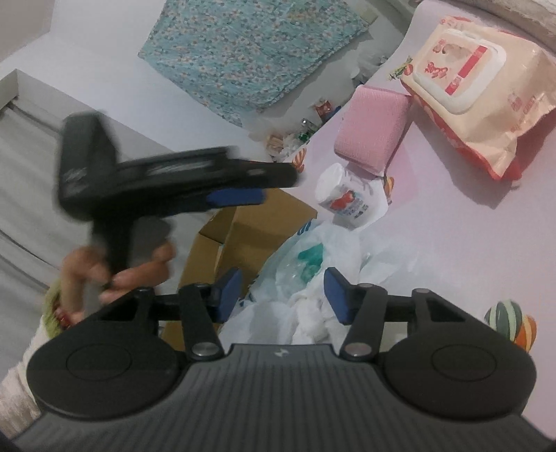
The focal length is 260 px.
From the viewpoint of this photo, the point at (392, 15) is 100.3 cm away.
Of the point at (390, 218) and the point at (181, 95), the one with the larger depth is the point at (181, 95).
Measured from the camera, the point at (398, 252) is 22.3 cm away.
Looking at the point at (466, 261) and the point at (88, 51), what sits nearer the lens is the point at (466, 261).
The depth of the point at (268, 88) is 161.0 cm.
